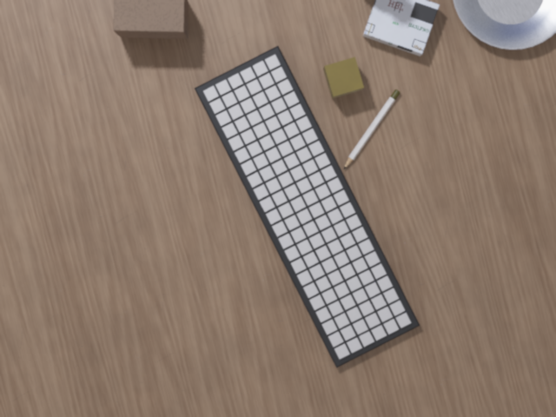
Q: the camera and the box at (401, 23) more than 3.3 feet apart? (yes/no)
A: Yes
Q: The pencil at (372, 127) is how far from the camera? Roughly is fine.
A: 6 feet, roughly.
Q: What is the distance between the box at (401, 23) and the keyboard at (307, 206), measured point to point? Roughly is fine.
A: ~1 foot
Q: Depth reading at point (360, 235)? Roughly is fine.
A: It's roughly 6 feet from the lens.
Q: Camera distance of the block at (343, 77)? Roughly is fine.
A: About 5 feet from the camera.
